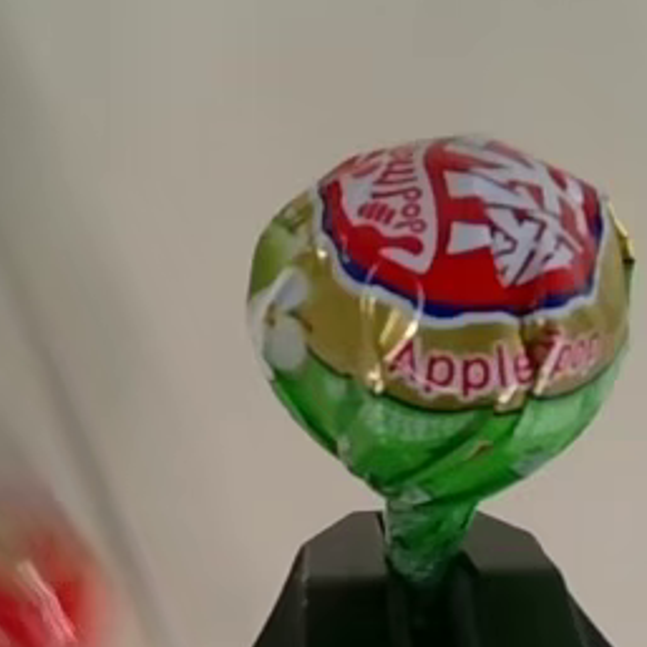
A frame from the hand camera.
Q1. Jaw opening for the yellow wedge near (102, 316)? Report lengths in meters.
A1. I don't see any yellow wedge in this image.

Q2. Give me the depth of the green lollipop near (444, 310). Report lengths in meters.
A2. 0.068 m.

